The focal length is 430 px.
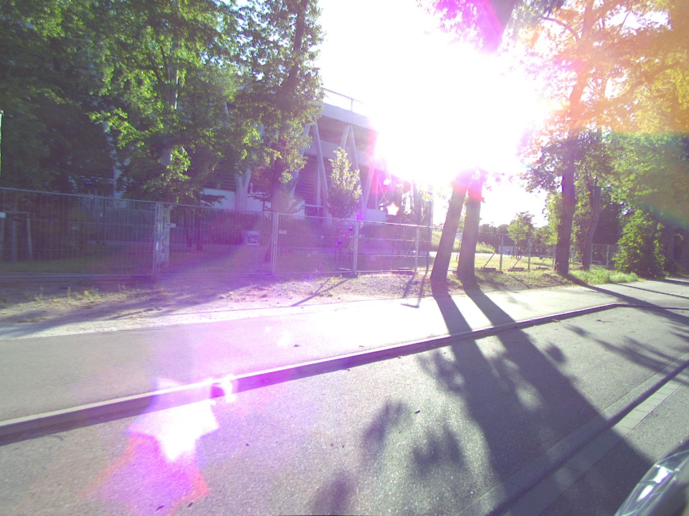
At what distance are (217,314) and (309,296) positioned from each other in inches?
113

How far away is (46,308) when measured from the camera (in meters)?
6.46

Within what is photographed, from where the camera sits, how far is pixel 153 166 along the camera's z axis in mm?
14116

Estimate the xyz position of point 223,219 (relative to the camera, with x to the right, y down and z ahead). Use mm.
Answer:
(-14814, -4476, 51552)

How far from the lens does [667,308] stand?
40.5ft

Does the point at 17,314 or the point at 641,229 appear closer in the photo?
the point at 17,314

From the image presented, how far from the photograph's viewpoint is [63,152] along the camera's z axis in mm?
19059

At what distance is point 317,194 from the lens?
257 feet

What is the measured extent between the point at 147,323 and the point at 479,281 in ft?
38.7

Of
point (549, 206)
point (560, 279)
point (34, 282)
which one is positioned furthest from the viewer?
point (549, 206)

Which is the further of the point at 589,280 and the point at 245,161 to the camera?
the point at 589,280

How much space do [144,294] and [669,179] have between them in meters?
32.0

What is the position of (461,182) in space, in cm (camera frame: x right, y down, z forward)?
(356, -224, 1322)

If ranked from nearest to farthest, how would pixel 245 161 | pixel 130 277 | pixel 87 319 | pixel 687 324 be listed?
pixel 87 319
pixel 687 324
pixel 130 277
pixel 245 161

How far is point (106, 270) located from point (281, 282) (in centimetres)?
512

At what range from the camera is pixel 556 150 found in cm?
2106

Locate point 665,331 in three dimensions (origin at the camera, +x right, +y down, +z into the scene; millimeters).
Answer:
(6277, 1381, 8706)

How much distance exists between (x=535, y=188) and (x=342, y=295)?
667 inches

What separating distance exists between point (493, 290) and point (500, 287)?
113 cm

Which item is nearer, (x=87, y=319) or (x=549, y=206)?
(x=87, y=319)

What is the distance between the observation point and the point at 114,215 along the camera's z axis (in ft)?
143

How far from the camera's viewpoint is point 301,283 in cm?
1206

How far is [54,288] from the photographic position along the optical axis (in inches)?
334
